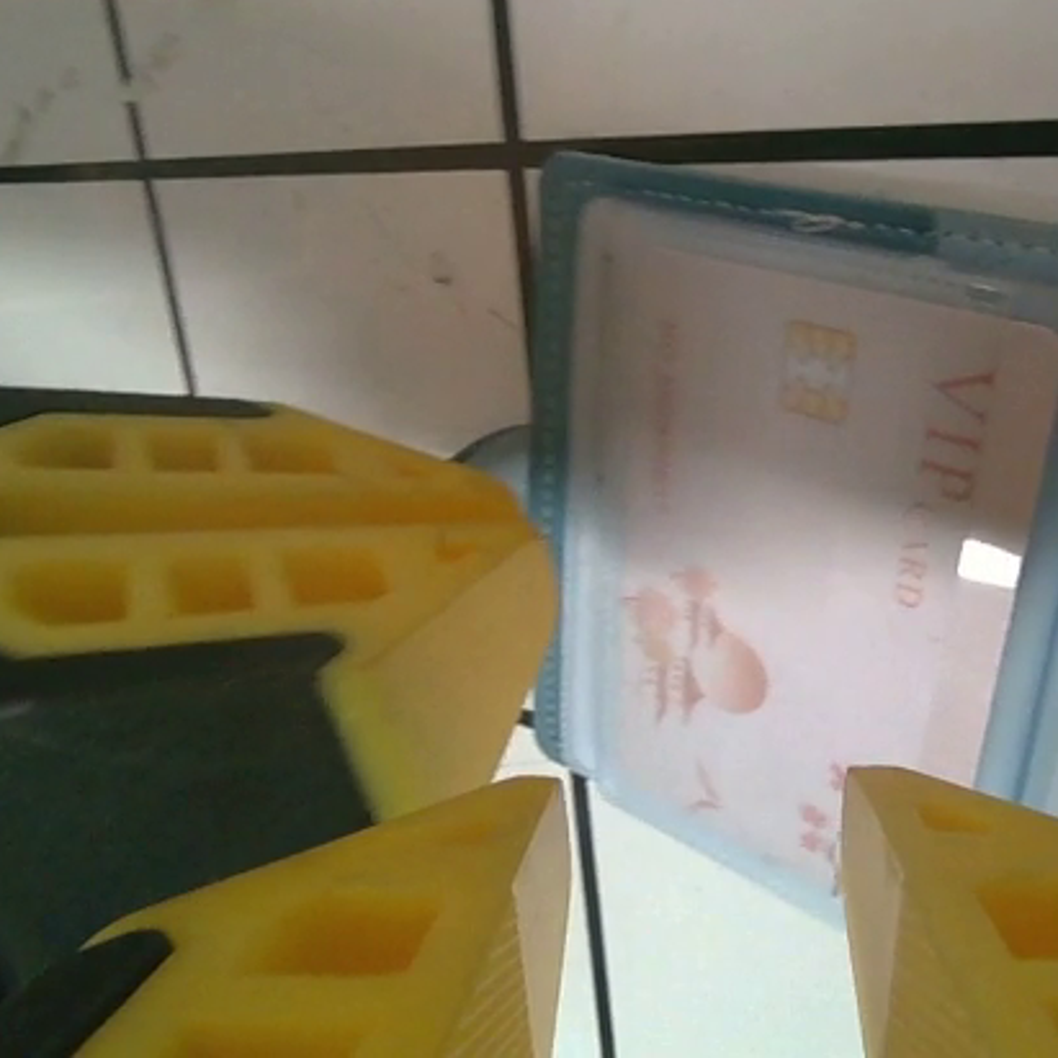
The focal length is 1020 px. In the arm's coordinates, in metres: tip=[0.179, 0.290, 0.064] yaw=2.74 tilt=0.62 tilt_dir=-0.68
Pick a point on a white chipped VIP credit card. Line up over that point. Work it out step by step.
White chipped VIP credit card: pixel (822, 454)
Going straight down, the gripper lands at: (888, 646)
Gap right in the picture ~ -0.009 m
Gap up in the picture ~ 0.023 m
Picture right, in the arm's axes = (cos(yaw), sin(yaw)) = (cos(2.74), sin(2.74)) = (-0.920, 0.391)
Picture up, in the arm's axes = (-sin(yaw), cos(yaw)) = (-0.391, -0.920)
Move = gap right * picture right + gap up * picture up = -0.009 * (-0.920, 0.391) + 0.023 * (-0.391, -0.920) = (-0.001, -0.025) m
Target = tip + move = (0.179, 0.290) + (-0.001, -0.025) = (0.178, 0.265) m
Distance to move = sqrt((-0.001)**2 + (-0.025)**2) = 0.025 m
Already lined up (within 0.02 m)? 0.025 >= 0.02, so no
